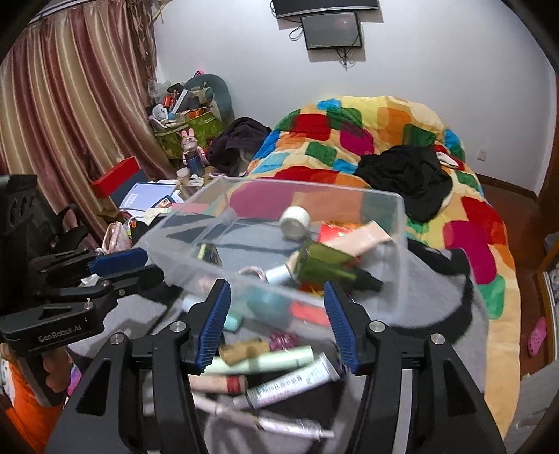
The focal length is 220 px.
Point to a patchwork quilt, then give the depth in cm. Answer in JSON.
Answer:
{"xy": [367, 140], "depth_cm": 68.8}

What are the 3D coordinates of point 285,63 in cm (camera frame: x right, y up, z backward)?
(8.6, 128.1, -127.0)

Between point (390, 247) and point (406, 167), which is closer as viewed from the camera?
point (390, 247)

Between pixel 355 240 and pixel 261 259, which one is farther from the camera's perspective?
pixel 261 259

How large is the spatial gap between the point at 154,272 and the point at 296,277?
129mm

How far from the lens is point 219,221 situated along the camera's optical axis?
1.072 feet

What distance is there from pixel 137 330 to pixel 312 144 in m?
0.703

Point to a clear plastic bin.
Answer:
[398,224]

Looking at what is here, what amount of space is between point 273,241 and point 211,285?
124 mm

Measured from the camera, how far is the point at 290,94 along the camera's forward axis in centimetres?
145.6

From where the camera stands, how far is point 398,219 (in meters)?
0.186

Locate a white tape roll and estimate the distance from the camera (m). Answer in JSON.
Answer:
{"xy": [295, 220], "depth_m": 0.268}

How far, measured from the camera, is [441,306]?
0.549ft

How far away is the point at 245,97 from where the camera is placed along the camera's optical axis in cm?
157.5

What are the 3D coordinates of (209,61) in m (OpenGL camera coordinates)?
(-0.575, 1.494, -1.393)

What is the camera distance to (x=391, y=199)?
220 mm

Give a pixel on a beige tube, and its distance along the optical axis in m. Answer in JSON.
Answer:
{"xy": [363, 236], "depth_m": 0.227}

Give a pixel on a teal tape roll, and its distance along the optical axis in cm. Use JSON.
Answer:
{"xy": [267, 302], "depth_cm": 16.2}

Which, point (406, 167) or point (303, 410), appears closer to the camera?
point (303, 410)

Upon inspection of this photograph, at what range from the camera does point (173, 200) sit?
810 millimetres

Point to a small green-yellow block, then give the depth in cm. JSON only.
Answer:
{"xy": [210, 255], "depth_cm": 24.2}

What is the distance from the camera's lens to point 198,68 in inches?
57.20

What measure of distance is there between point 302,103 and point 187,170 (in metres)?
1.055
